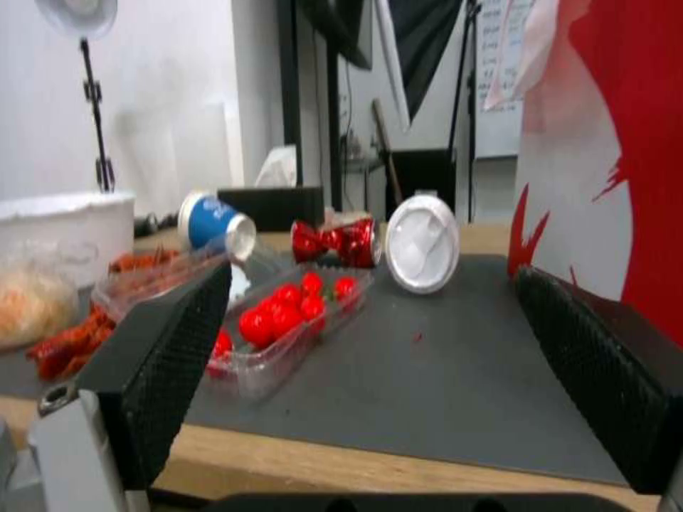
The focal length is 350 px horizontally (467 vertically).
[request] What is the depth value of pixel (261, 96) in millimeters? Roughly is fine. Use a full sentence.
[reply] In this image, the depth of pixel (261, 96) is roughly 952 mm.
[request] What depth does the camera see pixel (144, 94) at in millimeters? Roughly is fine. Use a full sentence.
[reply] Pixel (144, 94) appears at a camera distance of 916 mm.
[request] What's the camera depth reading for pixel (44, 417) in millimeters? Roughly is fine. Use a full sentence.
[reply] In camera coordinates, pixel (44, 417) has a depth of 64 mm.
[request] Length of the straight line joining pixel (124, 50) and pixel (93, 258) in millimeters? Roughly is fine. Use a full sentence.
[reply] In the real scene, pixel (124, 50) and pixel (93, 258) are separated by 632 mm, point to point.
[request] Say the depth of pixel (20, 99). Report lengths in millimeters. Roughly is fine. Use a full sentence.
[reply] The distance from the camera to pixel (20, 99) is 1011 mm.
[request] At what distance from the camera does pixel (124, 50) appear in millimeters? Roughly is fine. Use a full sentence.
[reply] The image puts pixel (124, 50) at a depth of 906 mm.
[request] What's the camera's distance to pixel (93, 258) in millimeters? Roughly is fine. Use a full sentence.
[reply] Measured from the camera, pixel (93, 258) is 489 mm away.
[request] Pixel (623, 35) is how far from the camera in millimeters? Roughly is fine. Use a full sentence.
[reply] The camera depth at pixel (623, 35) is 213 mm.
